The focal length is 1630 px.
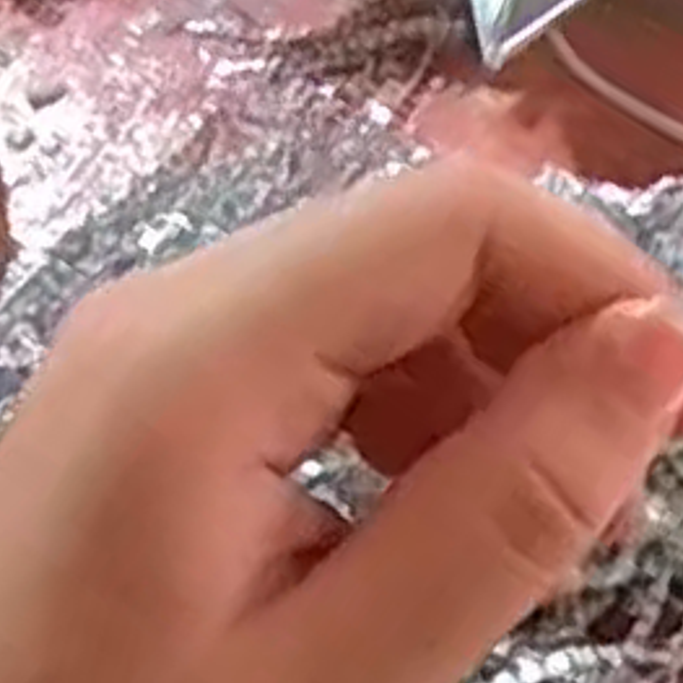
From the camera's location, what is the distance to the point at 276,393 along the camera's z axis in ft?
0.614

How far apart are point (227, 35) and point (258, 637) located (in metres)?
0.403

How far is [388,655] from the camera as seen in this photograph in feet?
0.629

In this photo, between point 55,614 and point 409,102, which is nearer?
point 55,614

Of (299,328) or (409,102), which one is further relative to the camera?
(409,102)

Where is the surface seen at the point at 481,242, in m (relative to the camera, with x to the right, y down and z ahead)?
(0.017, -0.012, 0.193)

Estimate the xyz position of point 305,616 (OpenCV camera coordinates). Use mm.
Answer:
(-4, 31, 191)

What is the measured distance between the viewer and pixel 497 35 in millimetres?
435

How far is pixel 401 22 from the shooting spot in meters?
0.551

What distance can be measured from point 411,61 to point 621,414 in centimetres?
36.0

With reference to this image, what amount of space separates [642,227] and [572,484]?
0.697ft

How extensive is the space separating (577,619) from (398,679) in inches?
6.96

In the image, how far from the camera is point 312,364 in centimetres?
18.8

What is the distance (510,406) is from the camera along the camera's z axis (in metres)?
0.194

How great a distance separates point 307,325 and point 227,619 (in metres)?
0.034

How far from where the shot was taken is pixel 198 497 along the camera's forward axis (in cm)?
18.6

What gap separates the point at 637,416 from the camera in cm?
19.6

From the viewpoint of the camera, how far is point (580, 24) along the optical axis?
501mm

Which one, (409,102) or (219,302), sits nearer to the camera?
(219,302)

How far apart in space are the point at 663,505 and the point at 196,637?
0.211m

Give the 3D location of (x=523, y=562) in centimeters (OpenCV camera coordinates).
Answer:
(2.1, 2.6, 19.2)
